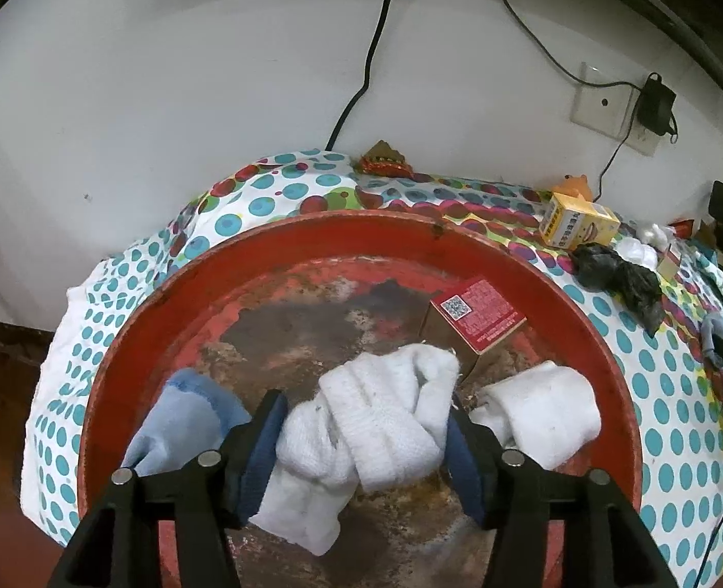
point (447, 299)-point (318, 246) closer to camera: point (447, 299)
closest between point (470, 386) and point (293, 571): point (293, 571)
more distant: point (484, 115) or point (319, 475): point (484, 115)
